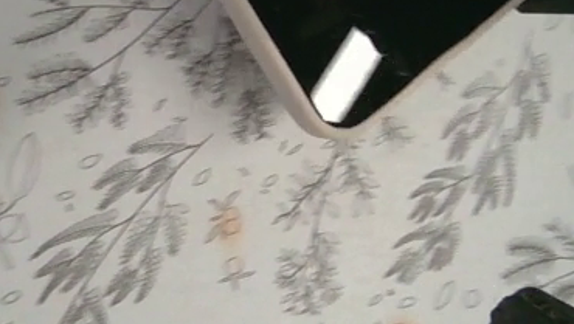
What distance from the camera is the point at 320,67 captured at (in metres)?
0.195

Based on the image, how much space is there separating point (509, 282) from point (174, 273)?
0.413ft

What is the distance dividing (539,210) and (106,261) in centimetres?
16.3

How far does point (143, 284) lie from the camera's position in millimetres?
212

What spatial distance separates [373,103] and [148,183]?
7.4 centimetres

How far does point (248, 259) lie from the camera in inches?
8.94

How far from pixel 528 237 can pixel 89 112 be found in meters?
0.168

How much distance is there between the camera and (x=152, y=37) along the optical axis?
0.214 metres

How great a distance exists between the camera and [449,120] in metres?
0.259

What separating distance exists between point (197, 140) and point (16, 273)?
7.1cm

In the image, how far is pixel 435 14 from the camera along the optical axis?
0.704ft

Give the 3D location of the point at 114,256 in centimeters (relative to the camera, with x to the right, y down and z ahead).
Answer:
(-5.4, 3.0, 20.9)

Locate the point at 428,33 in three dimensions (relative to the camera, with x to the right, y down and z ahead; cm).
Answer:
(4.2, -4.0, 21.3)

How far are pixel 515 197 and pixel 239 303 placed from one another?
11.3 centimetres

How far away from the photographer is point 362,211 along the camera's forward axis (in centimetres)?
24.4

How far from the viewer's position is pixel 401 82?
0.685 ft

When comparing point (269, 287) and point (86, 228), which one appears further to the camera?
point (269, 287)

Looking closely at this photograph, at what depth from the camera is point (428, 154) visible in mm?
255

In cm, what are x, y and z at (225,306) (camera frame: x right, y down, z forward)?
(-2.1, 4.6, 22.3)

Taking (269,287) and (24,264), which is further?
(269,287)

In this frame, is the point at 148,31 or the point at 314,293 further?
the point at 314,293
